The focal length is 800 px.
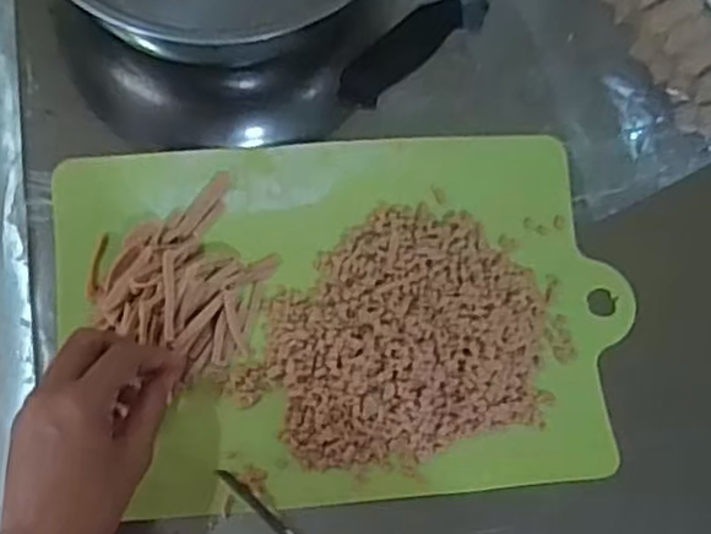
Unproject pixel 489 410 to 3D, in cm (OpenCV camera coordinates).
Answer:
(8.5, 9.4, 51.2)

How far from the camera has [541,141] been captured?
1.923ft

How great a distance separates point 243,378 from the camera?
51.3cm

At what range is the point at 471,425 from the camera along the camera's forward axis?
510 millimetres

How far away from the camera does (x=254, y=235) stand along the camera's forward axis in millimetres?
548

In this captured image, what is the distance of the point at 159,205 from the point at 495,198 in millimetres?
229

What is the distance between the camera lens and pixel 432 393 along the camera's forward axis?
1.668 ft

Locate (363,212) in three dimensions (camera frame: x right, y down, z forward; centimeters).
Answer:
(0.4, -3.2, 56.2)

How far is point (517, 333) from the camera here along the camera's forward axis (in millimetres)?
537

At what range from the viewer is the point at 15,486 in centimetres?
37.9

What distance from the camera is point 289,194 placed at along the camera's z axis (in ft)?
1.82

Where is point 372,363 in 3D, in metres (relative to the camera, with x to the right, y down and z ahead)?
(0.010, 0.064, 0.515)

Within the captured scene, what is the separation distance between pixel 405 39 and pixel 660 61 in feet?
0.58

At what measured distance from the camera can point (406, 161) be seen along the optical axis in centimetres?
57.3

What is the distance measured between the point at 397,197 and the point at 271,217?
87 millimetres

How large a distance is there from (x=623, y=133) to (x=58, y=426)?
0.41 meters
